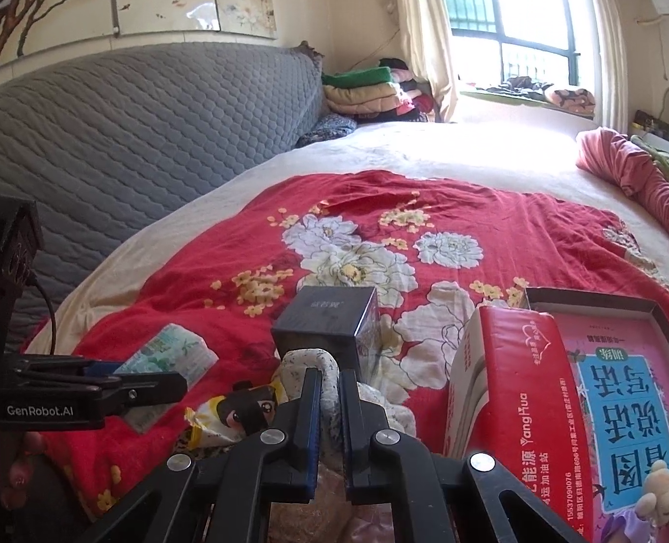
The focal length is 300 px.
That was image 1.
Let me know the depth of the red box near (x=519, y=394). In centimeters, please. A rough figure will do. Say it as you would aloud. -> Thirteen centimetres.
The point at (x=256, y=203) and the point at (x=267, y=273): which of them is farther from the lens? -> The point at (x=256, y=203).
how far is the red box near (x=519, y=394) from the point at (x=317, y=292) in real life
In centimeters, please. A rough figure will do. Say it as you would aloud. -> Twenty centimetres.
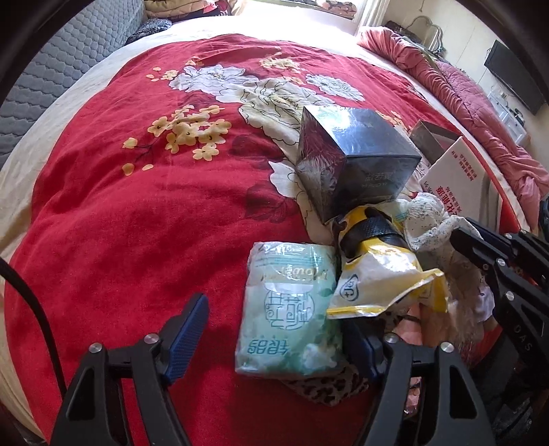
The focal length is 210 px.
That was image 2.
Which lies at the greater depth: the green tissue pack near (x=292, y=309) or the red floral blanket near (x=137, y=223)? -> The red floral blanket.
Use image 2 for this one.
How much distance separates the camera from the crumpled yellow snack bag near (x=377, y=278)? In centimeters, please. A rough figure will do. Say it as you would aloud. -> Nine centimetres.
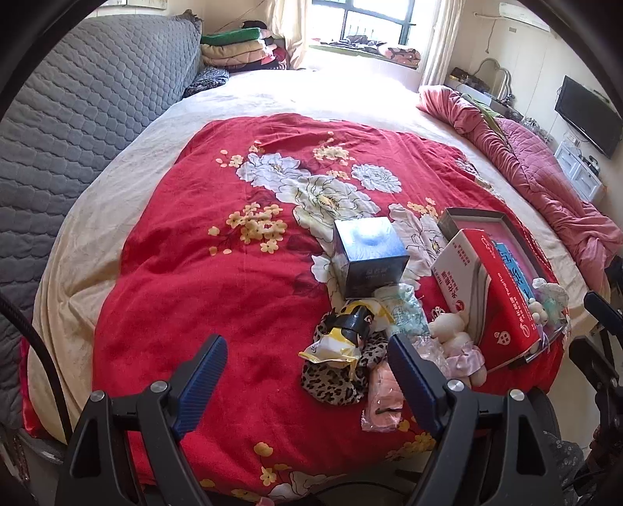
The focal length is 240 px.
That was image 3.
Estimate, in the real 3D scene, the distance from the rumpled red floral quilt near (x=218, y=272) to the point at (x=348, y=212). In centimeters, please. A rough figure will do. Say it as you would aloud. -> Twenty-two centimetres.
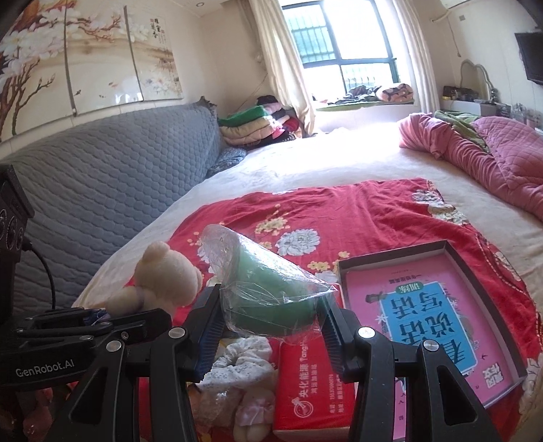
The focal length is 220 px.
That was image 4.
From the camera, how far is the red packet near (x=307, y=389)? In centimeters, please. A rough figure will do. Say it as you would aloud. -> Fifteen centimetres.
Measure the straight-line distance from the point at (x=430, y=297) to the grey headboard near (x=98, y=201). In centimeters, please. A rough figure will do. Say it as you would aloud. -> One hundred four centimetres.
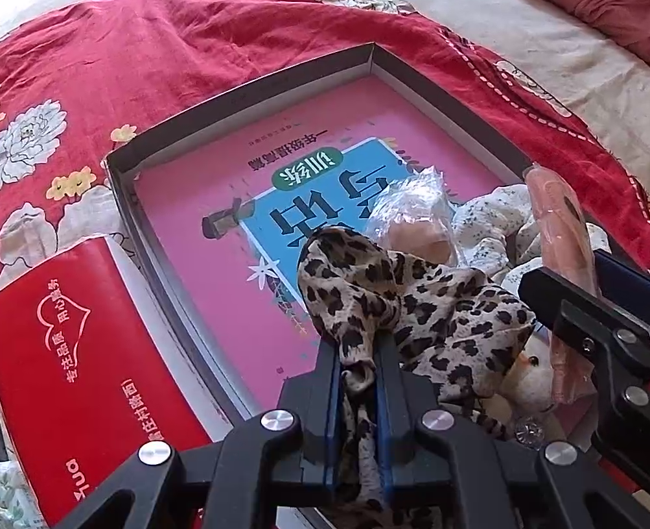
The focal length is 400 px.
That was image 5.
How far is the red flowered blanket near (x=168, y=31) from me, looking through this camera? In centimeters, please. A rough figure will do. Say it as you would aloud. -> Thirty-four centimetres.
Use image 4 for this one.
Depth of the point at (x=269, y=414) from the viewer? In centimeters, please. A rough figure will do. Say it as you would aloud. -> Seventeen centimetres.
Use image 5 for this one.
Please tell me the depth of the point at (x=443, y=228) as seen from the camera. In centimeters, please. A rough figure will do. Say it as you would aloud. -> Seventeen centimetres.
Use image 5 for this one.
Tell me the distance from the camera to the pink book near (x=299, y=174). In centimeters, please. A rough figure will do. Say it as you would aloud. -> Twenty-five centimetres.
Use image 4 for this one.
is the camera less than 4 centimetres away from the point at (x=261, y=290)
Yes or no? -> No.
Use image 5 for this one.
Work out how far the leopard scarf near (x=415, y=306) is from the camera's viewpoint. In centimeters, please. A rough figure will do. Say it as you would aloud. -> Thirteen centimetres.
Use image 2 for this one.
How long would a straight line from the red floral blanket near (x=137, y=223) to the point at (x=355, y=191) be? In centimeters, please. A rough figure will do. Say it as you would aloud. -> Sixteen centimetres.
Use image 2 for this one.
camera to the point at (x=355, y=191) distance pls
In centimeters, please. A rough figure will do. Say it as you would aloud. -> Fourteen centimetres.
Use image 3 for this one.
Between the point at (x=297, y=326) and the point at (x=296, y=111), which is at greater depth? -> The point at (x=296, y=111).
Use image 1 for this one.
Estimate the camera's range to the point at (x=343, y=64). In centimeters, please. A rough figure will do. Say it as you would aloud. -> Two hundred twenty-eight centimetres.
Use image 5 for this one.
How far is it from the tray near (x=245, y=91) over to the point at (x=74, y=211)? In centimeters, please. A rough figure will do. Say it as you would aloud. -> Fifteen centimetres.
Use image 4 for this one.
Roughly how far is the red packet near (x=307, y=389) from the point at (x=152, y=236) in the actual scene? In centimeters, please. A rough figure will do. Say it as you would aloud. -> Seventy-nine centimetres.
